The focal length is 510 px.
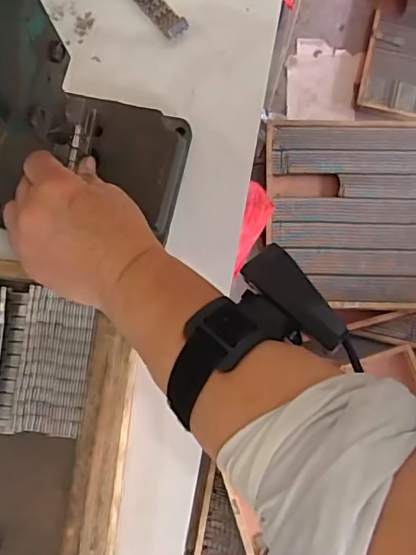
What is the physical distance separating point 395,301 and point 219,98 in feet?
2.329

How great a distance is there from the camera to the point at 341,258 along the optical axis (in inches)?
40.21

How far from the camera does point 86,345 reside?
1.120ft

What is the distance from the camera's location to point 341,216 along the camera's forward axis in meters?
1.041

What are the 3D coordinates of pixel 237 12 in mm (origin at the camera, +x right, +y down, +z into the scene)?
(26, -236, 433)

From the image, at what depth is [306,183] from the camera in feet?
3.478

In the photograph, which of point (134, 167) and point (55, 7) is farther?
point (55, 7)

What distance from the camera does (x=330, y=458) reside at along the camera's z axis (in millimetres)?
211

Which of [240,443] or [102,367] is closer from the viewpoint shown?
[240,443]

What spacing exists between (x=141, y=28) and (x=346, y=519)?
0.404 m

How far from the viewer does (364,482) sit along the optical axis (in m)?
0.205

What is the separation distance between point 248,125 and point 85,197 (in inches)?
6.89

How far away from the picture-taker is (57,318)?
34.4 centimetres

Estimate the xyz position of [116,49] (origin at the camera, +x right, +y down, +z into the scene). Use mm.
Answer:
(-79, -199, 432)

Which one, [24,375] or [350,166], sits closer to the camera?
[24,375]

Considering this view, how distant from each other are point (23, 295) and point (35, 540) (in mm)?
155

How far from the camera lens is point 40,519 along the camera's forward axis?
0.343 metres

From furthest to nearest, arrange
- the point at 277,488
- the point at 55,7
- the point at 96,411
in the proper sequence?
the point at 55,7 → the point at 96,411 → the point at 277,488

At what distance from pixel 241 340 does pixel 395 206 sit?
2.899ft

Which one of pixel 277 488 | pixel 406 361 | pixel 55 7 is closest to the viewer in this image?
pixel 277 488

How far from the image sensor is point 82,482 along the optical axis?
327mm

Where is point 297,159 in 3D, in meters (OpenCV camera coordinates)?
(0.193, -0.253, 1.066)

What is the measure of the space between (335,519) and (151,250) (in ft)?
0.566
